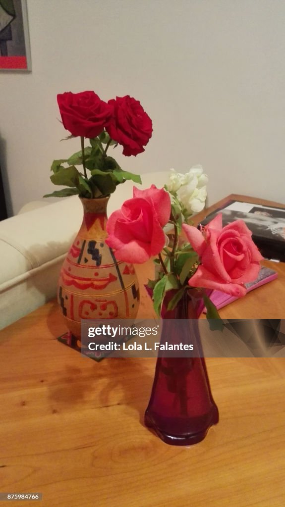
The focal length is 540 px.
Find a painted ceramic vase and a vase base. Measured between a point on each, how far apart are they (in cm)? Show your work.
Painted ceramic vase: at (95, 274), depth ≈ 79.9 cm
Vase base: at (182, 437), depth ≈ 68.8 cm
Gap across the image ≈ 23.6 cm
Depth gap = 79.9 - 68.8 = 11.1 cm
Total distance = sqrt(gap across the image^2 + depth gap^2) = sqrt(23.6^2 + 11.1^2) = 26.1 cm
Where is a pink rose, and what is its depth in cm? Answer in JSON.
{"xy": [224, 256], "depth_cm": 56.3}
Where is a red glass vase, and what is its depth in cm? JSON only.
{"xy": [181, 381], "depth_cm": 66.8}
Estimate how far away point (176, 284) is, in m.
0.620
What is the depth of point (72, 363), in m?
0.832
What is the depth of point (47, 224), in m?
1.030
